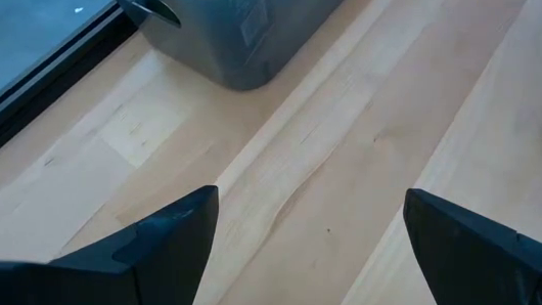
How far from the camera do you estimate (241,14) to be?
0.168 m

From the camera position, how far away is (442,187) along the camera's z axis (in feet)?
0.576

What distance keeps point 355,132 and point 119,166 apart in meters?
0.149

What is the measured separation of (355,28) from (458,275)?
199mm

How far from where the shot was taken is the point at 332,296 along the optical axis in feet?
0.524

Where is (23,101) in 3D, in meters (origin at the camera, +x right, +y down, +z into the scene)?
(-0.172, -0.035, 0.230)

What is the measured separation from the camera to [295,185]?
0.188 m

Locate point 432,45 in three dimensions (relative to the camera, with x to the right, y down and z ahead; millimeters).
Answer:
(109, -72, 220)

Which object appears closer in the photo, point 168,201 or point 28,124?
point 168,201

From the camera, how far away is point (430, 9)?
235 mm

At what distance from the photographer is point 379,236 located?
16.9 cm

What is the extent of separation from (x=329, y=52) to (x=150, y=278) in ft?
0.654

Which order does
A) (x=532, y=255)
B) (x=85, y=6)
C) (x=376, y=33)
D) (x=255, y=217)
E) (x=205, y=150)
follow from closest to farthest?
(x=532, y=255) → (x=255, y=217) → (x=205, y=150) → (x=376, y=33) → (x=85, y=6)

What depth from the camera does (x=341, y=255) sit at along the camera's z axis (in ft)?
0.551

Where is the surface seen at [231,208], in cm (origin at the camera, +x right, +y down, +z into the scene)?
(-2.2, 3.1, 18.8)

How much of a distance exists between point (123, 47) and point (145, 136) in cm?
9.0

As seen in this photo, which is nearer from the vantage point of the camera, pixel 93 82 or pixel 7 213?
pixel 7 213

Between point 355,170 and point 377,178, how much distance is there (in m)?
0.013

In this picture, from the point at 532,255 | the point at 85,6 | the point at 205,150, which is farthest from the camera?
the point at 85,6

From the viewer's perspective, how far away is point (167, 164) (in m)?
0.207

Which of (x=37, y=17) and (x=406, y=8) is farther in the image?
(x=37, y=17)

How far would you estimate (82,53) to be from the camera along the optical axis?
9.62 inches

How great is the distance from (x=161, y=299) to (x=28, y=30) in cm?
211.8
